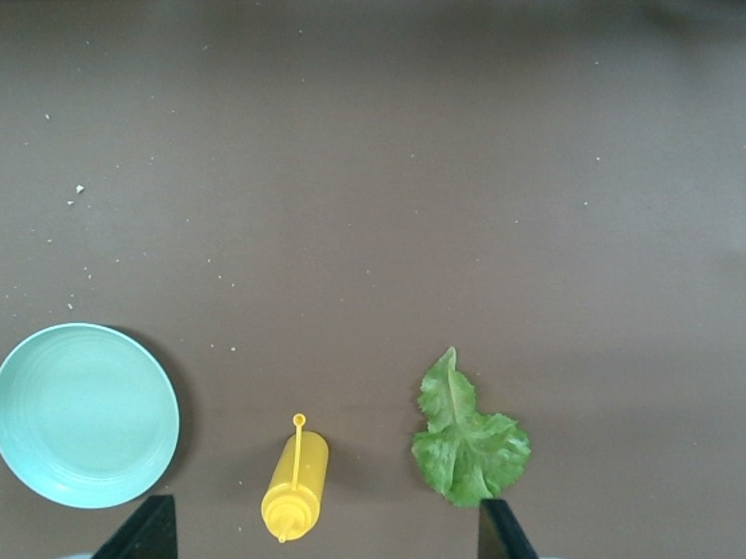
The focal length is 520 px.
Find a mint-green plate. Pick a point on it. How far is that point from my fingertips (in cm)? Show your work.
Where the fingertips would meet: at (332, 510), depth ≈ 16.4 cm
Mint-green plate: at (83, 400), depth ≈ 54.8 cm
Ahead = object depth - fingertip depth = 54.8 - 16.4 = 38.4 cm
Right of the fingertips ≈ -29.2 cm
Down from the fingertips ≈ 2.4 cm
Total distance = sqrt(ahead^2 + right^2 + down^2) = sqrt(38.4^2 + (-29.2)^2 + 2.4^2) = 48.3 cm
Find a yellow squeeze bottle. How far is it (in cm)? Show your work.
Location: (292, 496)
Opposite edges: (274, 471), (322, 489)
Apparent size = sqrt((322 - 274)^2 + (489 - 471)^2) = 51 px
Real size ≈ 4.4 cm
Depth = focal length * real size / apparent size = 520 * 4.4 / 51 = 44.9 cm
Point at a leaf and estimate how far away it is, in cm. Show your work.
Location: (471, 454)
Opposite edges: (422, 393), (502, 488)
Apparent size = sqrt((502 - 422)^2 + (488 - 393)^2) = 124 px
Real size ≈ 13.6 cm
Depth = focal length * real size / apparent size = 520 * 13.6 / 124 = 57.0 cm
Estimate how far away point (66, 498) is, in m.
0.55
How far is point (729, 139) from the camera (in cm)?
52.0
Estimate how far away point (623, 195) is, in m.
0.53
